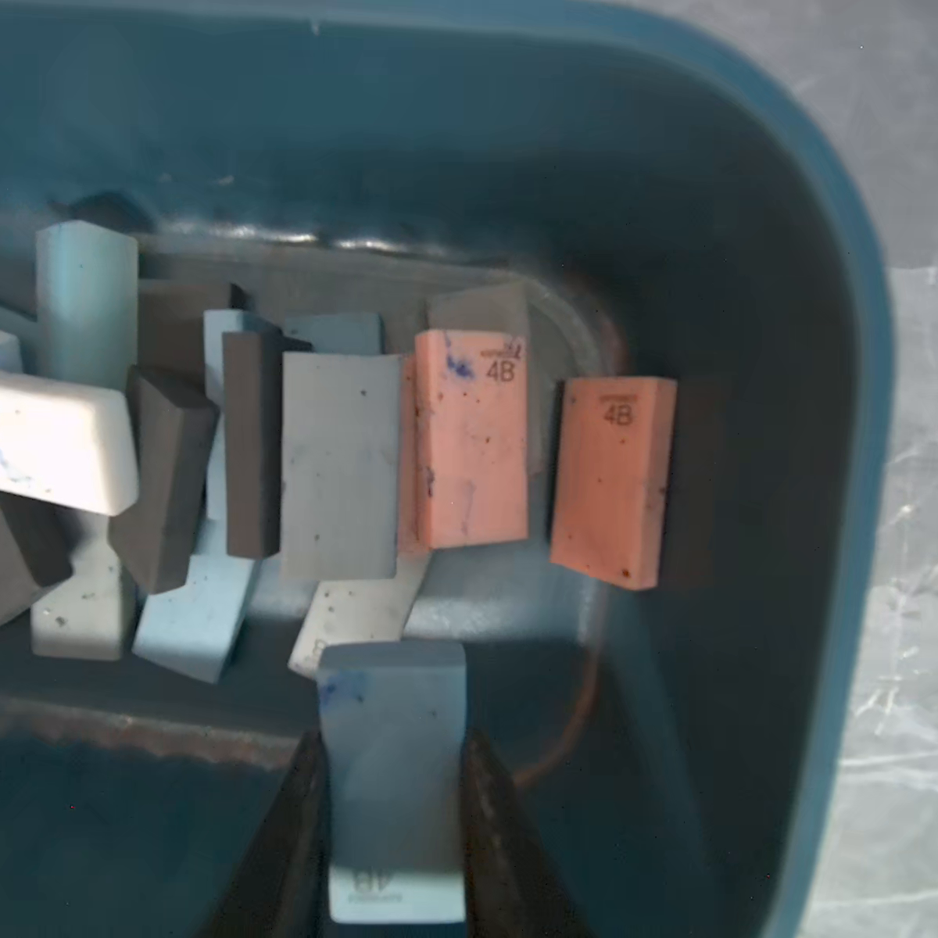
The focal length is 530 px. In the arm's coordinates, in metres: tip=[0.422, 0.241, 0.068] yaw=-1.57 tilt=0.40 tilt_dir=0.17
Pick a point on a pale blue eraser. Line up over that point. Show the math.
Pale blue eraser: pixel (392, 771)
Where the gripper would land: (400, 758)
Error right in the image ≈ -0.001 m
Error up in the image ≈ 0.003 m
Image right, in the arm's axes = (cos(yaw), sin(yaw)) = (cos(-1.57), sin(-1.57)) = (0.001, -1.000)
Image up, in the arm's axes = (-sin(yaw), cos(yaw)) = (1.000, 0.001)
Move = error right × image right + error up × image up = -0.001 × (0.001, -1.000) + 0.003 × (1.000, 0.001) = (0.003, 0.001) m
Target = tip + move = (0.422, 0.241) + (0.003, 0.001) = (0.425, 0.242) m
Length of the move = √(0.003² + 0.001²) = 0.003 m
Lined up already (within 0.02 m)? 0.003 < 0.02, so yes
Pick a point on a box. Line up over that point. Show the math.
Box: pixel (842, 324)
Where the gripper would land: (400, 758)
Error right in the image ≈ 0.063 m
Error up in the image ≈ 0.070 m
Image right, in the arm's axes = (cos(yaw), sin(yaw)) = (cos(-1.57), sin(-1.57)) = (0.001, -1.000)
Image up, in the arm's axes = (-sin(yaw), cos(yaw)) = (1.000, 0.001)
Move = error right × image right + error up × image up = 0.063 × (0.001, -1.000) + 0.070 × (1.000, 0.001) = (0.070, -0.063) m
Target = tip + move = (0.422, 0.241) + (0.070, -0.063) = (0.492, 0.178) m
Length of the move = √(0.070² + (-0.063)²) = 0.094 m
Lined up already (within 0.02 m)? 0.094 ≥ 0.02, so no
